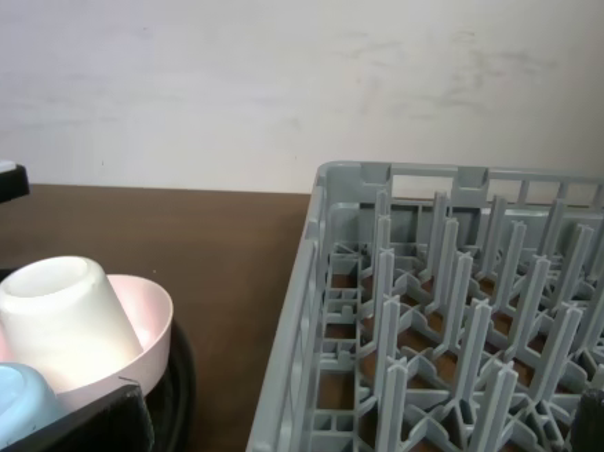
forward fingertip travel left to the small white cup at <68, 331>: 146 millimetres
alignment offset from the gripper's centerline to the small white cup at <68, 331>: Left by 174 millimetres and down by 84 millimetres
